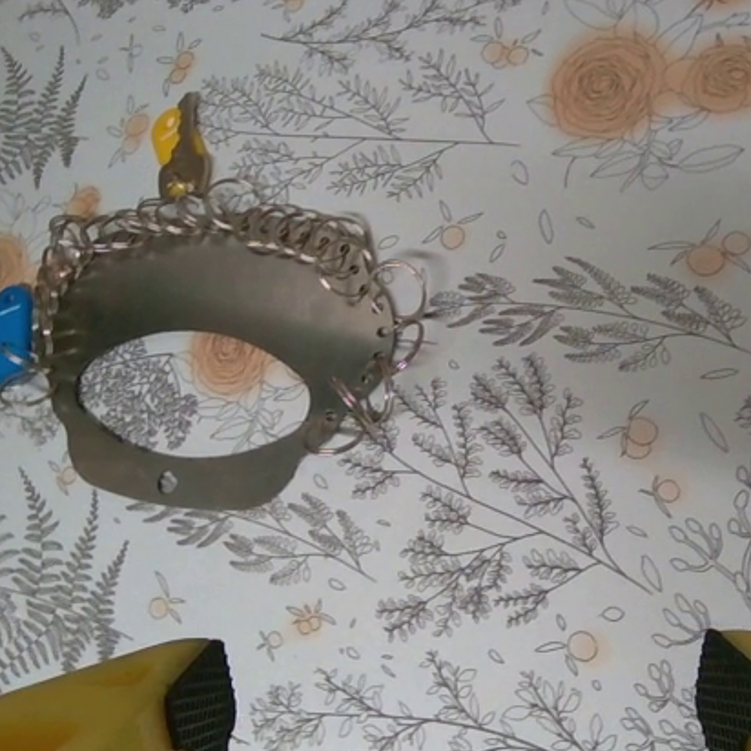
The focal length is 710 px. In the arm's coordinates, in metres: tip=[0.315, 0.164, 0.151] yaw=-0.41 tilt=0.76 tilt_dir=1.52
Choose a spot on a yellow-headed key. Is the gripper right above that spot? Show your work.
Yellow-headed key: pixel (183, 137)
Going straight down, the gripper lands at: (601, 620)
Gap right in the picture ≈ -0.169 m
Gap up in the picture ≈ 0.205 m
Picture right, in the arm's axes = (cos(yaw), sin(yaw)) = (cos(-0.41), sin(-0.41)) = (0.917, -0.399)
Picture up, in the arm's axes = (-sin(yaw), cos(yaw)) = (0.399, 0.917)
Move = gap right × picture right + gap up × picture up = -0.169 × (0.917, -0.399) + 0.205 × (0.399, 0.917) = (-0.073, 0.255) m
Goal = tip + move = (0.315, 0.164) + (-0.073, 0.255) = (0.242, 0.419) m
Length of the move = √((-0.073)² + 0.255²) = 0.265 m
Lined up (within 0.02 m)? 0.265 ≥ 0.02, so no
